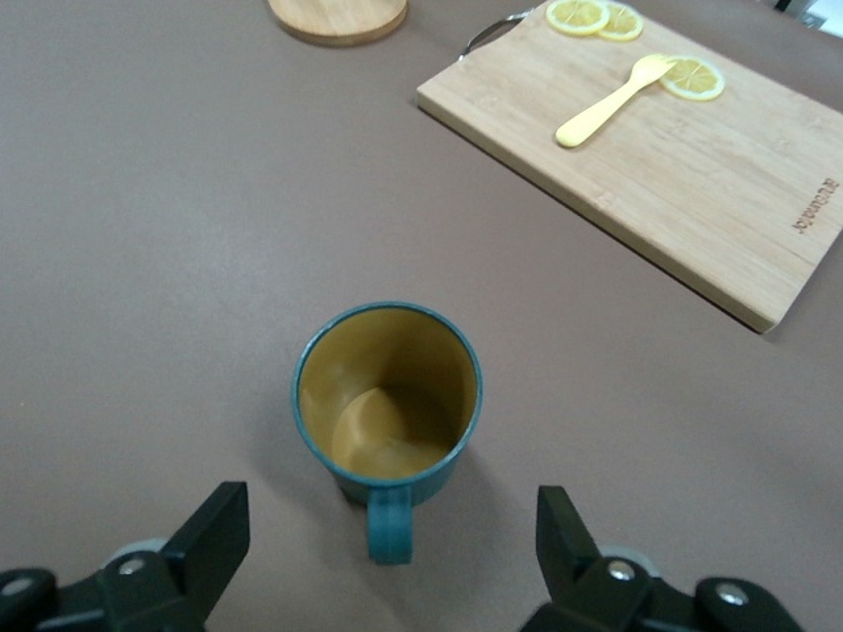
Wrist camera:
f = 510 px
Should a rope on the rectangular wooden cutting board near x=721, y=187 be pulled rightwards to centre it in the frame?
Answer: no
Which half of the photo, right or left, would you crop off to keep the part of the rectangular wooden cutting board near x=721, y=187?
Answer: left
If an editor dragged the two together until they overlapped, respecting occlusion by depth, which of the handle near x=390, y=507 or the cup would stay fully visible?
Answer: the handle
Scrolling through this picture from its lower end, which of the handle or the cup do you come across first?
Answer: the handle
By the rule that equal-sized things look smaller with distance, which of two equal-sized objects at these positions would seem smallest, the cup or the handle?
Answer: the cup
